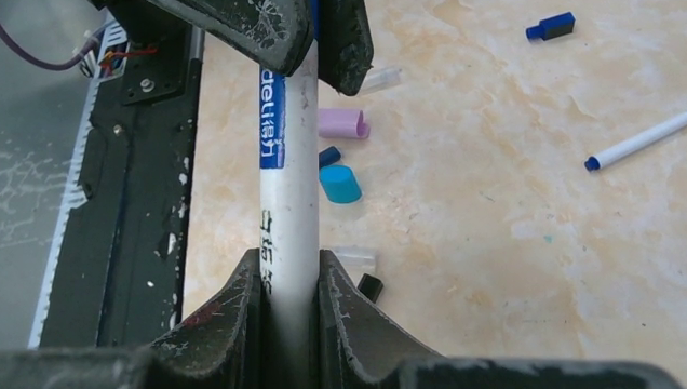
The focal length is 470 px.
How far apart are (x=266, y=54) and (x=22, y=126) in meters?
0.502

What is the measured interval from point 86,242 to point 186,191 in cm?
9.5

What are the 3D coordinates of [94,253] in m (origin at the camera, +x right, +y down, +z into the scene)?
(-0.208, 0.049, 0.374)

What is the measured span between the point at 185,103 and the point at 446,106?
9.61 inches

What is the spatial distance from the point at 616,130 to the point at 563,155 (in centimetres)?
3.9

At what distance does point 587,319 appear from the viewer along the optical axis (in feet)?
0.919

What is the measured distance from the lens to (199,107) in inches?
17.18

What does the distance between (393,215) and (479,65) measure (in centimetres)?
14.7

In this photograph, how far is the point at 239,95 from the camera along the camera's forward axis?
0.433 meters

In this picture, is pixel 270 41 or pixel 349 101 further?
pixel 349 101

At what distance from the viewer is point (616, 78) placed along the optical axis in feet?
1.154

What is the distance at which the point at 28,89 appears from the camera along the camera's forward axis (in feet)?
1.665

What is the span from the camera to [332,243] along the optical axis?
13.32 inches

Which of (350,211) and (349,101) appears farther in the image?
(349,101)

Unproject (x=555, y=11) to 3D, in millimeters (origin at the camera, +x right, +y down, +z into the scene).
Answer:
(173, -150, 395)

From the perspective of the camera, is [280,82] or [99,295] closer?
[280,82]

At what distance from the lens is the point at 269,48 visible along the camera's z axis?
10.2 cm

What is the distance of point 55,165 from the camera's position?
17.14 inches

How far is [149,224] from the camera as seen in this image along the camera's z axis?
38.2 cm

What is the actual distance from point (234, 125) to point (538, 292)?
10.88 inches

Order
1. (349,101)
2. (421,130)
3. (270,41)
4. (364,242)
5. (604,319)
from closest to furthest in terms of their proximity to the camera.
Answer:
(270,41), (604,319), (364,242), (421,130), (349,101)

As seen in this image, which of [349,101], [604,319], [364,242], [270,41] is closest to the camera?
[270,41]

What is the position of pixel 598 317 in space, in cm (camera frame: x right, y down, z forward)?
(14.7, 7.1, 27.9)
